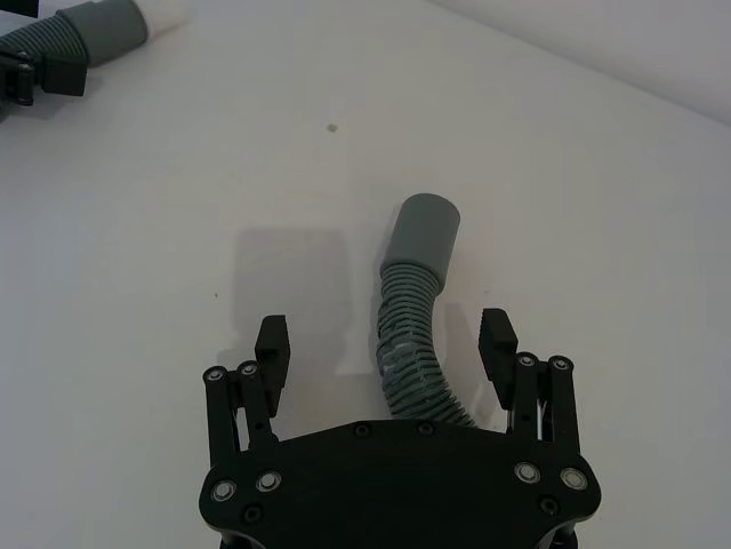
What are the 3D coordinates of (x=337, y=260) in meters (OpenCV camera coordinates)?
(-0.013, -0.006, 0.201)

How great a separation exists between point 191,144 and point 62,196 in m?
0.06

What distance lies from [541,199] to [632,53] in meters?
0.15

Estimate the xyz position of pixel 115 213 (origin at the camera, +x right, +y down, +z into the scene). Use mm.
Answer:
(-110, -26, 194)

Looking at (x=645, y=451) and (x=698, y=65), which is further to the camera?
(x=698, y=65)

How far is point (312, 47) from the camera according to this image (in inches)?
10.30

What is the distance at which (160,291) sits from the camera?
18.2 centimetres

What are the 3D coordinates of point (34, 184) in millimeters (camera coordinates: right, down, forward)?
(-146, -39, 195)

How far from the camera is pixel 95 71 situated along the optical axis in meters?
0.23

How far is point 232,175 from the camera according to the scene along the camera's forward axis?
212 millimetres

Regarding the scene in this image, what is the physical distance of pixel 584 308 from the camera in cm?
20.7

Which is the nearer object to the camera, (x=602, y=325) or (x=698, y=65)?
(x=602, y=325)

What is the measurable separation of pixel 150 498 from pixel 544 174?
0.23 meters

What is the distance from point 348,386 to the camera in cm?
17.6

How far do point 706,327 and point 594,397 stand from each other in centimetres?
7.3

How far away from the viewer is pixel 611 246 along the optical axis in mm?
226

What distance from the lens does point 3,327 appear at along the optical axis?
16.7 centimetres

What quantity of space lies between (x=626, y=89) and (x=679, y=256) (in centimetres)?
12.7

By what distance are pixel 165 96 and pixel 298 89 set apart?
2.70 inches

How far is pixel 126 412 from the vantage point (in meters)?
0.16

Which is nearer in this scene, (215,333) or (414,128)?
(215,333)
